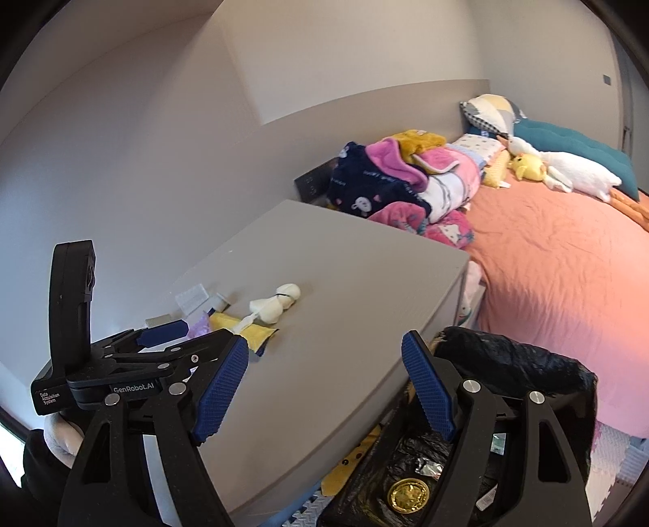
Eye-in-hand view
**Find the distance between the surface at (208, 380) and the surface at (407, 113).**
44.5 inches

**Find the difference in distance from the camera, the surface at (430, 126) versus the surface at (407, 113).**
5.6 inches

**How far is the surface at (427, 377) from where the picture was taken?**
3.4 inches

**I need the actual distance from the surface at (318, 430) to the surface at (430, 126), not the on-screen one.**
50.9 inches

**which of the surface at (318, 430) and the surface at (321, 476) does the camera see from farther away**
The surface at (321, 476)

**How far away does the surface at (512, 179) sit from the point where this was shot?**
36.1 inches

